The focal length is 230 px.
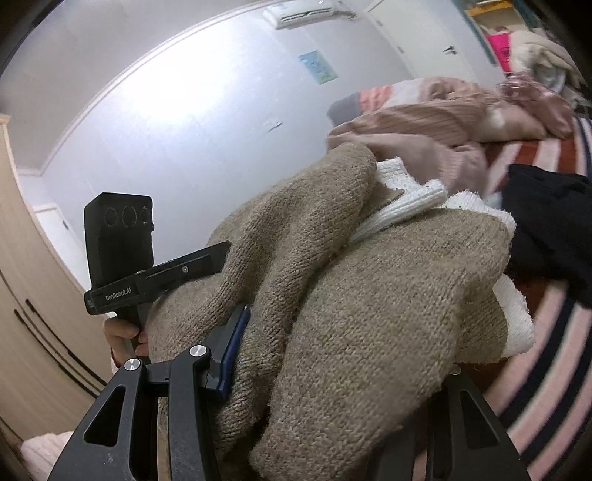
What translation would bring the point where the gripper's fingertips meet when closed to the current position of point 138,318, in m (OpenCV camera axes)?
(-0.156, 0.033, 0.059)

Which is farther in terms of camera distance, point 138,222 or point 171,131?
point 171,131

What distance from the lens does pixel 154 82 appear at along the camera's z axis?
140.6cm

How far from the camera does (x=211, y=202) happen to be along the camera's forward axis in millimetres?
1903

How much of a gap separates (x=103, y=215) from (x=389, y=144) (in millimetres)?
432

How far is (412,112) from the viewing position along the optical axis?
40.8 centimetres

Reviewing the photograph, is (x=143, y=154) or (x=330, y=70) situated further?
(x=330, y=70)

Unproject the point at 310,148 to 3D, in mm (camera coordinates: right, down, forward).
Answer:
(202, -983, 2034)

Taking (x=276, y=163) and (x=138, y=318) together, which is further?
(x=276, y=163)

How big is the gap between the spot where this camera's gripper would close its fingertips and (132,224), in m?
0.183

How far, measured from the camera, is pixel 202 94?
5.259ft

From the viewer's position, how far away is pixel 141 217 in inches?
8.03

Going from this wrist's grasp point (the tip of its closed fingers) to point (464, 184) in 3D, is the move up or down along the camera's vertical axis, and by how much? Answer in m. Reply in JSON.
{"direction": "up", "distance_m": 0.185}

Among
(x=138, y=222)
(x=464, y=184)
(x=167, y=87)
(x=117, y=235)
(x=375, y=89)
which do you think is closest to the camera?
(x=117, y=235)

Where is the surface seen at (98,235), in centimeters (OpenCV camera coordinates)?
(-17.5, -1.5, 15.3)

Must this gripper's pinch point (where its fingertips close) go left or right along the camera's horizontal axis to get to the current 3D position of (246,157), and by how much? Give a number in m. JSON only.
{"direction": "left", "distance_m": 0.389}

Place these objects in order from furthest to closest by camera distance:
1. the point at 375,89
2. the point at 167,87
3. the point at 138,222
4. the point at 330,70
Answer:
the point at 330,70 → the point at 167,87 → the point at 375,89 → the point at 138,222

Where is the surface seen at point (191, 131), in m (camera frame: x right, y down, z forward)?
(-0.874, -1.060, 1.682)

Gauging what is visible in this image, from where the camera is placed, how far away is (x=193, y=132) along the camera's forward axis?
1691mm

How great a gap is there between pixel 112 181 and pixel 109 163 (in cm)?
17.9

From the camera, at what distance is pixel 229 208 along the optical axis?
196.1cm

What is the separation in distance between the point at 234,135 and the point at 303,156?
679mm

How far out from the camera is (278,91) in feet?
5.895

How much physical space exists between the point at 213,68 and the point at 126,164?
1.208m

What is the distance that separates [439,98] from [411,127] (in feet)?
1.348

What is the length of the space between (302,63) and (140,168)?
1908mm

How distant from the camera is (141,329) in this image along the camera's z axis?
0.620 feet
